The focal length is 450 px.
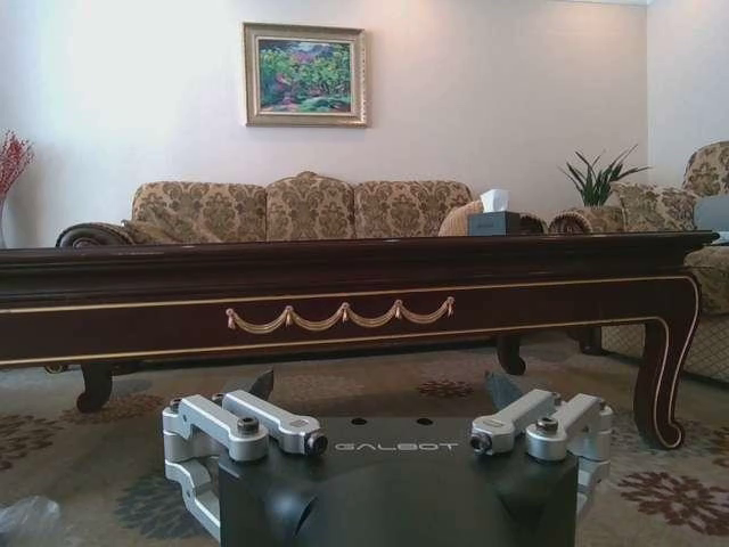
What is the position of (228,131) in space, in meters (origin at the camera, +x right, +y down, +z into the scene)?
(-0.839, -0.932, 2.861)

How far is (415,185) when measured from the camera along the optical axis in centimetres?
278.8

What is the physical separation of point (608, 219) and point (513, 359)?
31.52 inches

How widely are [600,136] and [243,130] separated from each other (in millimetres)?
2574

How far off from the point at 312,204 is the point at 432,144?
1009 mm

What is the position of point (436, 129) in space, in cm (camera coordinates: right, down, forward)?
(53.9, -101.8, 308.1)

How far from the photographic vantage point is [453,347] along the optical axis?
2.158 m

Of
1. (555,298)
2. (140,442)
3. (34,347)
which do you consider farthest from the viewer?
(140,442)

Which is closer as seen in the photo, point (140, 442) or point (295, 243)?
point (295, 243)

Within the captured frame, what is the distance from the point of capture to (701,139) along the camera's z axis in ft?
9.600

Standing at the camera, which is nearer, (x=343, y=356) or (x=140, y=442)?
(x=140, y=442)

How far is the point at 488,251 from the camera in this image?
90.5 centimetres

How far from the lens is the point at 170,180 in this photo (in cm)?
281.3

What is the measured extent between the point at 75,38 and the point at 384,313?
9.679 ft

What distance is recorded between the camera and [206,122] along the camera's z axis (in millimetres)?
2837

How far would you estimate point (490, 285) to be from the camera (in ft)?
3.043

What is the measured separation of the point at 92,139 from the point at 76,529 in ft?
8.485

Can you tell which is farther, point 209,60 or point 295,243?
point 209,60

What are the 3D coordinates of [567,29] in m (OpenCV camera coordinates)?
(1.525, -1.807, 3.225)

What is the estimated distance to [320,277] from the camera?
86.3cm

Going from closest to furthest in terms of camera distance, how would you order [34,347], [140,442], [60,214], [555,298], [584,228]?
1. [34,347]
2. [555,298]
3. [140,442]
4. [584,228]
5. [60,214]

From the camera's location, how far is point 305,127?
294.1cm

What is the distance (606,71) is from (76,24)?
11.814 ft
